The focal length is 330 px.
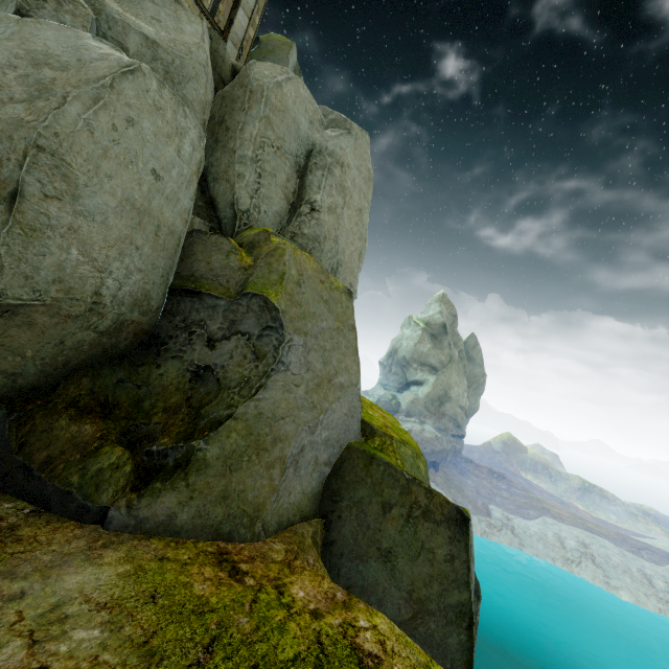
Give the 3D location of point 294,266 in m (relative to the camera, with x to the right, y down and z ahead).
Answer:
(-1.05, -1.79, 8.77)

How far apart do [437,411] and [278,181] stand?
46.7 meters

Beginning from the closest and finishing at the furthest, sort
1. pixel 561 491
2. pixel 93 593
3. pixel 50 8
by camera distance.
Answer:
1. pixel 93 593
2. pixel 50 8
3. pixel 561 491

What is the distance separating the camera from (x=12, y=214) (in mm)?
4758

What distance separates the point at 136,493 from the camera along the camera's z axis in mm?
5441

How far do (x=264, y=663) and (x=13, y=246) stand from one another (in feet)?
20.9

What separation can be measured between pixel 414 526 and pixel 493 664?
30671 millimetres

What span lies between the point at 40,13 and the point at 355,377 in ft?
32.7

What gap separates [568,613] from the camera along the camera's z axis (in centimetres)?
2989

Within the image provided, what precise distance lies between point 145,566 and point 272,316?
4924mm

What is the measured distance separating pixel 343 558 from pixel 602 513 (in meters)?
69.7

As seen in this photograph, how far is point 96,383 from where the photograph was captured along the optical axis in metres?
6.57

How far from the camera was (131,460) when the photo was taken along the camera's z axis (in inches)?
227

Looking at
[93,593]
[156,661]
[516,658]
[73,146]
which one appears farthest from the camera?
[516,658]

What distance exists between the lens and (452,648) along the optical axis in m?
6.75

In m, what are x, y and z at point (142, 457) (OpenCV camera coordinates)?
(-3.45, 2.21, 6.02)

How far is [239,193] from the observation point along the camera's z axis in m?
10.8

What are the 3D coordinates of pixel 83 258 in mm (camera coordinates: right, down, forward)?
(-4175, -1258, 5555)

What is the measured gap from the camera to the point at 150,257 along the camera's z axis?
6.73 m

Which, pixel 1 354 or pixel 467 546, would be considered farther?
pixel 467 546

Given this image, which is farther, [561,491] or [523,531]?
[561,491]

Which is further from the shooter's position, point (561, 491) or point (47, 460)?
point (561, 491)

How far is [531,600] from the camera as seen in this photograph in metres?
29.9
